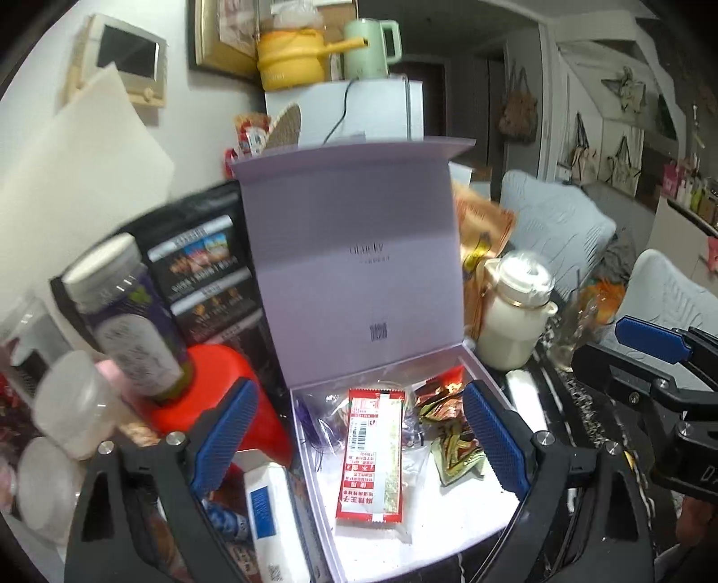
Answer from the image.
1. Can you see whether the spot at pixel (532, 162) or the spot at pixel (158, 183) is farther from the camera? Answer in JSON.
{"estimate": "spot at pixel (532, 162)"}
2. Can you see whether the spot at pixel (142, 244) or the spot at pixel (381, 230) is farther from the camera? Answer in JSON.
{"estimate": "spot at pixel (381, 230)"}
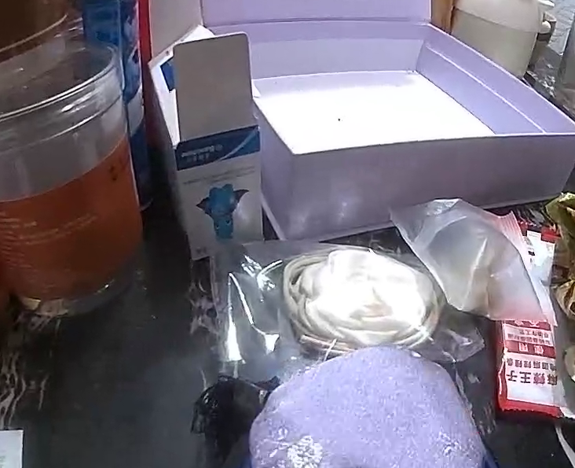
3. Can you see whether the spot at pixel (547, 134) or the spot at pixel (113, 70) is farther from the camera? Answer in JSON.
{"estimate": "spot at pixel (547, 134)"}
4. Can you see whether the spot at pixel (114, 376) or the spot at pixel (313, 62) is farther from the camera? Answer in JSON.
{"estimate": "spot at pixel (313, 62)"}
